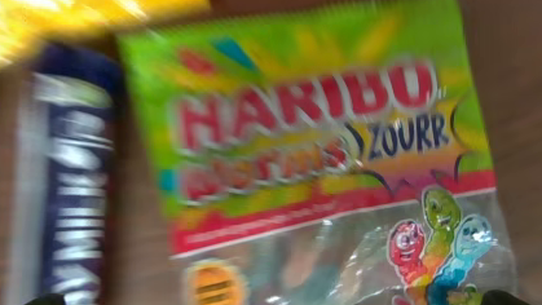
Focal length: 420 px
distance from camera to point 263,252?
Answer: 16.6 centimetres.
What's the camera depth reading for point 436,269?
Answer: 16.9 centimetres.
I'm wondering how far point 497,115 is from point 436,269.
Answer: 7.2 centimetres.
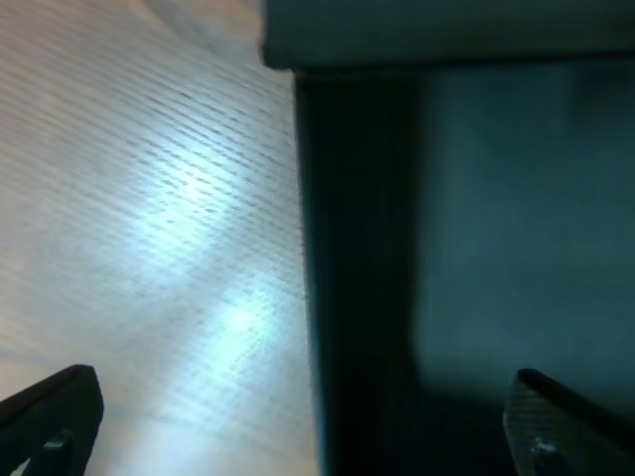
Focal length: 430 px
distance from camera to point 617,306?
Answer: 17.2 centimetres.
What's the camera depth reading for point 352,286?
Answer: 18.2 centimetres.
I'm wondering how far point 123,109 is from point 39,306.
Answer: 11.5 centimetres.
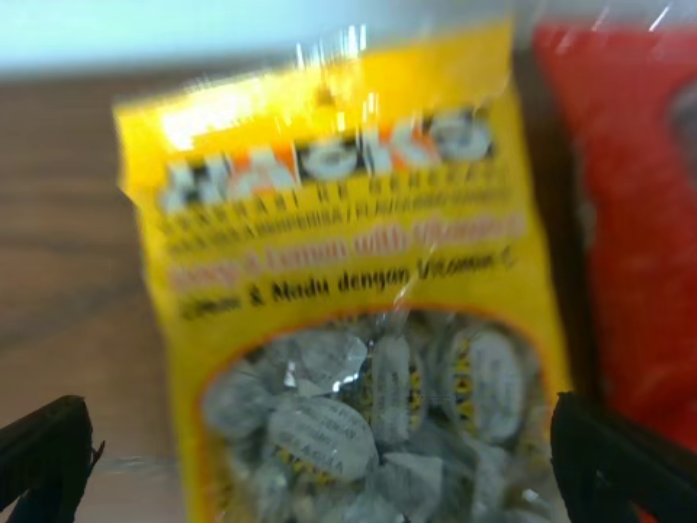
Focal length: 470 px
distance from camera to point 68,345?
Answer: 12.8 centimetres.
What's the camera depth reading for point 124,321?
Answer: 13.0 centimetres.
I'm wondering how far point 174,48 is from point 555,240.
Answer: 13.4 centimetres.
